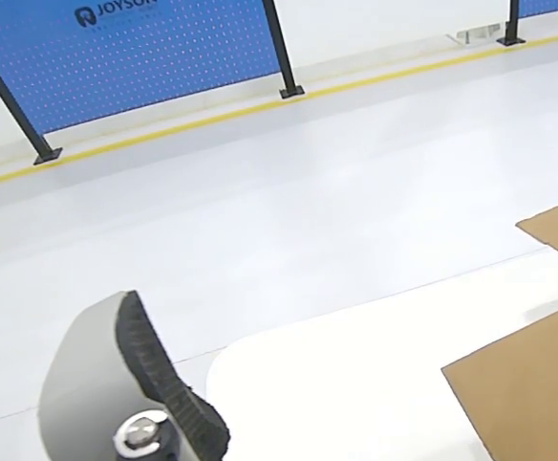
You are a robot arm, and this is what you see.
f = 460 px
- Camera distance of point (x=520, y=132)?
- roughly 1.98 m
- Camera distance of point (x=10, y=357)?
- roughly 1.65 m
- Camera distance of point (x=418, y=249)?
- roughly 1.53 m
